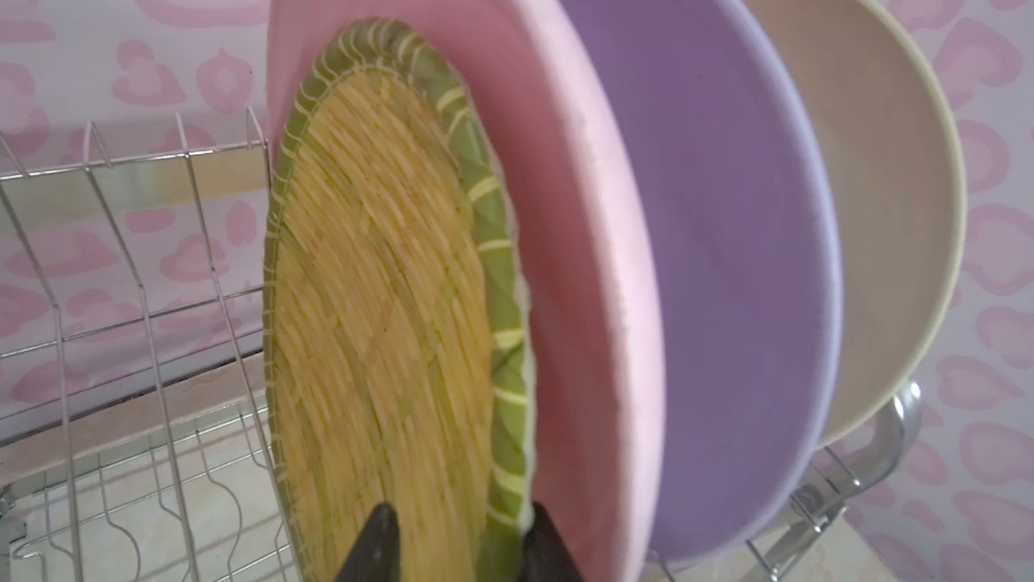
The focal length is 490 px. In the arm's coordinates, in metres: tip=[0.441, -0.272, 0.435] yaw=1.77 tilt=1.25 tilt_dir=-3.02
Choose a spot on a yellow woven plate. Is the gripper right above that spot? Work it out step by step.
Yellow woven plate: at (398, 348)
Where the gripper would land: (458, 527)
Offset right in the image ≈ -0.014 m
Offset up in the image ≈ 0.045 m
Image right, in the arm's axes = (cos(yaw), sin(yaw)) = (cos(1.77), sin(1.77)) = (-0.198, 0.980)
Image up, in the arm's axes = (-sin(yaw), cos(yaw)) = (-0.980, -0.198)
Move = offset right × image right + offset up × image up = -0.014 × (-0.198, 0.980) + 0.045 × (-0.980, -0.198) = (-0.041, -0.023) m
New position = tip + move = (0.441, -0.272) + (-0.041, -0.023) = (0.400, -0.295) m
Distance to move = √((-0.041)² + (-0.023)²) = 0.047 m
Lined up (within 0.02 m)? 0.047 ≥ 0.02, so no
